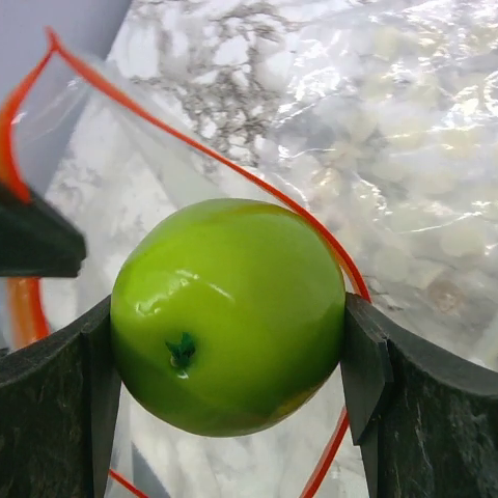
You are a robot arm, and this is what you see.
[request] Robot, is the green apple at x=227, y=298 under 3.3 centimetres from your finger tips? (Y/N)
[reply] N.
